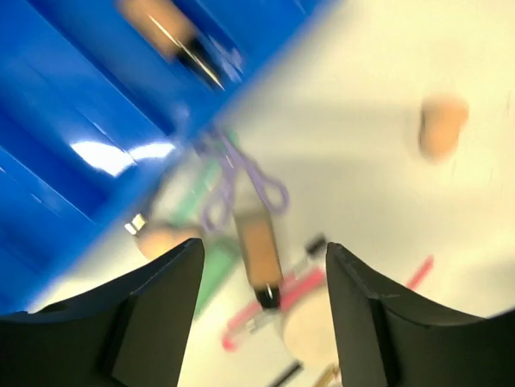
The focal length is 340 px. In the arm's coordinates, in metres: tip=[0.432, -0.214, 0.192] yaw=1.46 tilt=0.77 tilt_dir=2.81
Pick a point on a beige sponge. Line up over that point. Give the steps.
Beige sponge: at (160, 242)
Spot straight below the gripper: (232, 203)
Error right in the picture: about -0.064 m
Error up in the picture: about -0.029 m
Picture right, in the arm's axes = (cos(yaw), sin(yaw)) = (cos(1.46), sin(1.46)) = (0.111, 0.994)
Picture up, in the arm's axes = (-sin(yaw), cos(yaw)) = (-0.994, 0.111)
Move = error right * picture right + error up * picture up = -0.064 * (0.111, 0.994) + (-0.029) * (-0.994, 0.111) = (0.022, -0.067) m
Goal = tip + move = (0.432, -0.214) + (0.022, -0.067) = (0.454, -0.281) m
Distance to move = sqrt(0.022^2 + (-0.067)^2) = 0.071 m
Lined up before moving (within 0.02 m)? 0.071 >= 0.02, so no
